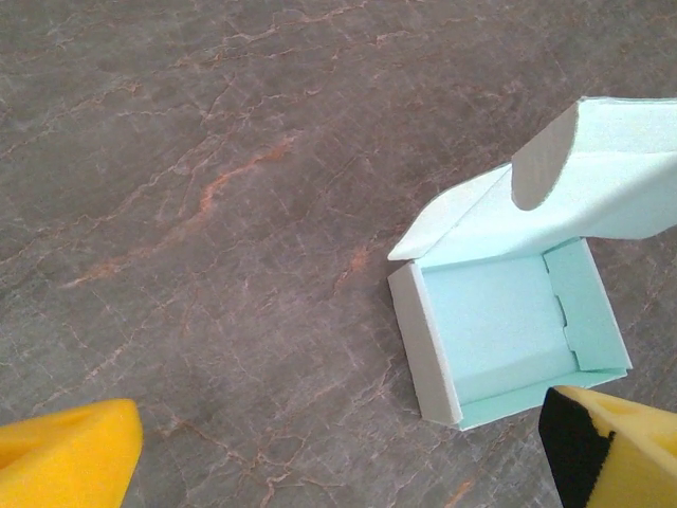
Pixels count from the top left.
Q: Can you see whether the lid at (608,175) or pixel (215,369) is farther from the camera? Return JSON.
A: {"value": "pixel (215,369)"}
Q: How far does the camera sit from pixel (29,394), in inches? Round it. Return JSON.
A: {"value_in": 9}
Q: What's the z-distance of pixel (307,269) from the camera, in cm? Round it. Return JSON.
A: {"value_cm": 29}
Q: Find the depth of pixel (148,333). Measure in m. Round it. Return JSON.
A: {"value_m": 0.25}
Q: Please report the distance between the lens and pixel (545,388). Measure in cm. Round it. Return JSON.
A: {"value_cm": 30}
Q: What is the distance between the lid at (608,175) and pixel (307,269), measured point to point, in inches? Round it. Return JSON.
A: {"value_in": 7}
